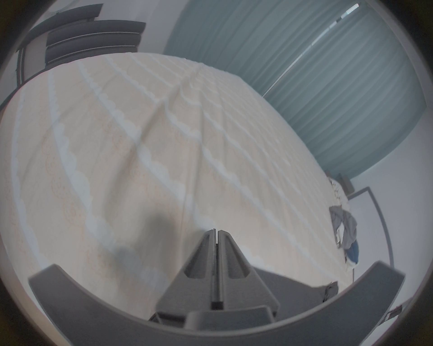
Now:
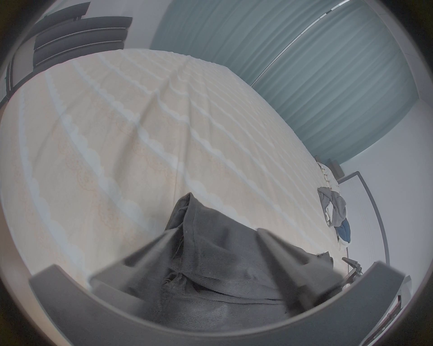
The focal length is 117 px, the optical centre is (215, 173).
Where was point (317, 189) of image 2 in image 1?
[329, 209]
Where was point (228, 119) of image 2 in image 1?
[244, 135]
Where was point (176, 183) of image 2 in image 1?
[183, 221]
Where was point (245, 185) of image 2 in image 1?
[262, 217]
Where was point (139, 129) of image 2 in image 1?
[139, 148]
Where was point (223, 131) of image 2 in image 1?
[239, 150]
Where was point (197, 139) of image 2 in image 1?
[210, 160]
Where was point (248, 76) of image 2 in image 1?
[260, 87]
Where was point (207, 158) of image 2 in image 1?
[221, 186]
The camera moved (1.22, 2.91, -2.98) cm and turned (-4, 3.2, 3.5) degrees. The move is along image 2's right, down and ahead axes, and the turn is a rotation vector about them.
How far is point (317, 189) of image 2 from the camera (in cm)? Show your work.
Match in image 1: (329, 209)
Lens distortion: too large to triangulate
Depth by eye: about 54.6 cm
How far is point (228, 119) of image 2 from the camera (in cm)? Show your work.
Match in image 1: (244, 135)
Lens distortion: small
Without the rotation = (244, 135) rotated by (4, -3.2, -3.5) degrees = (235, 125)
Disparity in x = 235 - 228 = 7 px, too small to triangulate
Depth by eye: about 28.5 cm
